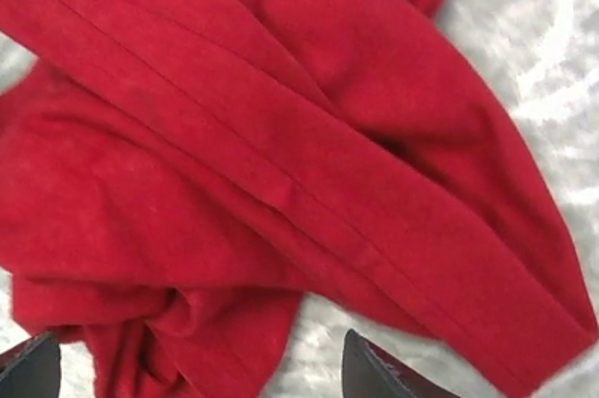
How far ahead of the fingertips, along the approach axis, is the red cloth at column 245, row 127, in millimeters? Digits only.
90
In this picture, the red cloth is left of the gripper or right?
right
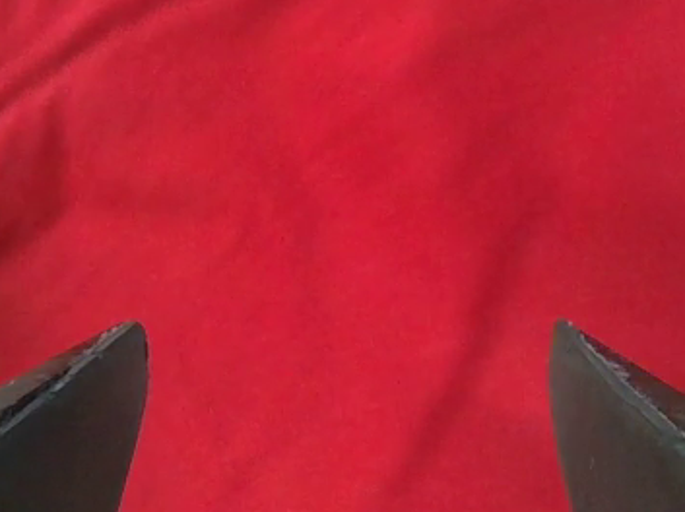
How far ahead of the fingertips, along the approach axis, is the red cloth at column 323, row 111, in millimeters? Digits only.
161
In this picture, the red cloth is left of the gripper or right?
left
